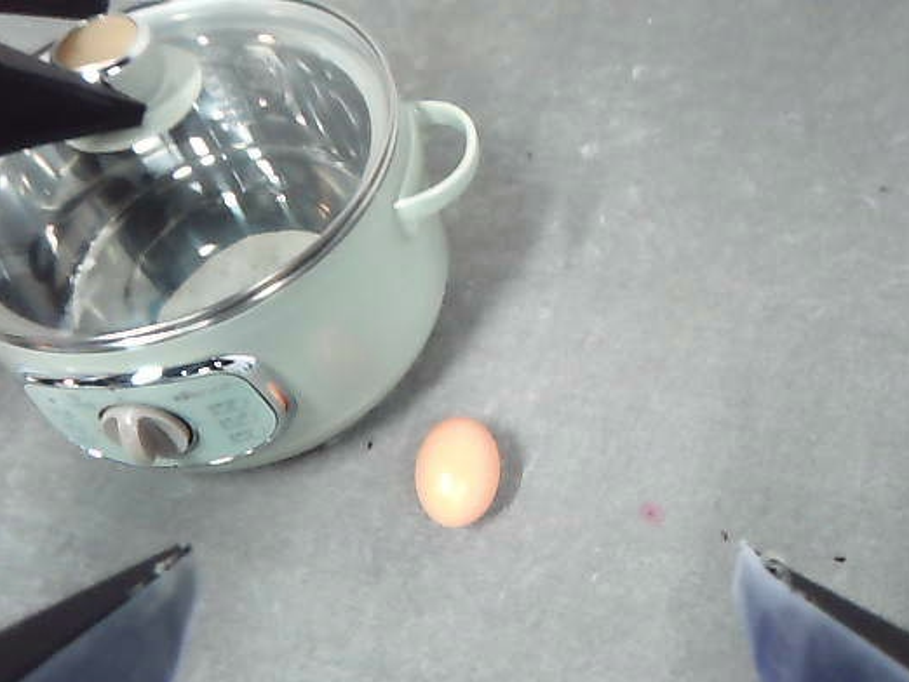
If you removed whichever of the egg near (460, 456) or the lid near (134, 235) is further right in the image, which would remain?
the lid

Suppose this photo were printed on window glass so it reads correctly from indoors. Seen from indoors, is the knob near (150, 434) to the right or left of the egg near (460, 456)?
left

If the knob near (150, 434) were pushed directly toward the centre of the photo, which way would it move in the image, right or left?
right

